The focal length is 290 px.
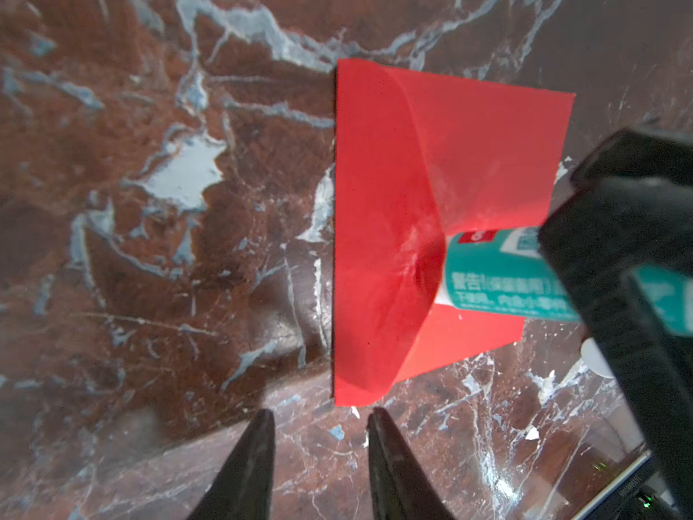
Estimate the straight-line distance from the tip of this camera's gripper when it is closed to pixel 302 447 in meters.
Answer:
0.029

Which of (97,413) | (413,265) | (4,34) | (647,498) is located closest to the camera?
(4,34)

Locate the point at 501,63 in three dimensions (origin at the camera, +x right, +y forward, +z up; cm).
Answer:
(5.6, 11.1, 6.7)

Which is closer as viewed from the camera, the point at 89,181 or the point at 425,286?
the point at 89,181

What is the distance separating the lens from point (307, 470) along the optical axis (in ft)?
0.389

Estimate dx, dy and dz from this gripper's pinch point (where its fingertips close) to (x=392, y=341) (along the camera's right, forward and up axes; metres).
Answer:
(0.026, 0.024, 0.020)

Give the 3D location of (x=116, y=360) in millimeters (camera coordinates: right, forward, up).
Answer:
(-63, 75, -26)

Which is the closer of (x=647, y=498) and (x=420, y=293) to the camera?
(x=420, y=293)

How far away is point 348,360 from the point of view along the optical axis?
11.2 centimetres

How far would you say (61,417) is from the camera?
0.072 m

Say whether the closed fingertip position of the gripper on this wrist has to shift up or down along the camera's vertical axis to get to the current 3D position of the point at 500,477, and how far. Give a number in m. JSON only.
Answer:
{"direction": "down", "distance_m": 0.084}

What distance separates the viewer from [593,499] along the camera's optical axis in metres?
0.306

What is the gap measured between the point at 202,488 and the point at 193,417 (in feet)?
0.095

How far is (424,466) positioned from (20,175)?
0.190 m

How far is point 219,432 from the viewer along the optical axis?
0.312 ft

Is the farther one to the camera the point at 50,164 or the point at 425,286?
the point at 425,286

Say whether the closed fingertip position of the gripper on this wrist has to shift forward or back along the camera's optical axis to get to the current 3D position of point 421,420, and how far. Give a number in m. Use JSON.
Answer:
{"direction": "forward", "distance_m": 0.050}

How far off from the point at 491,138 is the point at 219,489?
0.136m

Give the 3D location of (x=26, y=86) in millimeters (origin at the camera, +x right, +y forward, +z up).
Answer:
(-66, 54, 33)

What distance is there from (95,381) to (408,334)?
10.4 centimetres

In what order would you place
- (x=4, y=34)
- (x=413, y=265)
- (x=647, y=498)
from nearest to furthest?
(x=4, y=34)
(x=413, y=265)
(x=647, y=498)

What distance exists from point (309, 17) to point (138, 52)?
43mm

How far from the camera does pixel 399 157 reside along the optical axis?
9.9 cm

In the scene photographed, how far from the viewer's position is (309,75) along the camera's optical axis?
8.0cm

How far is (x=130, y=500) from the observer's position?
0.086 metres

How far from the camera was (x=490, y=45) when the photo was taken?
107 mm

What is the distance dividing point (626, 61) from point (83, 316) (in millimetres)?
231
